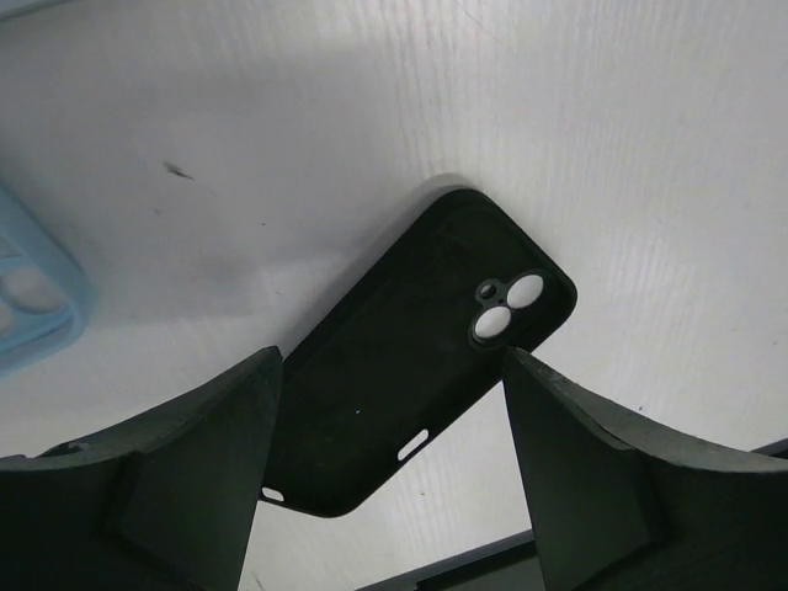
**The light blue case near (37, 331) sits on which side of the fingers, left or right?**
left

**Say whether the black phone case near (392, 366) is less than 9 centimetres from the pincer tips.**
Yep.

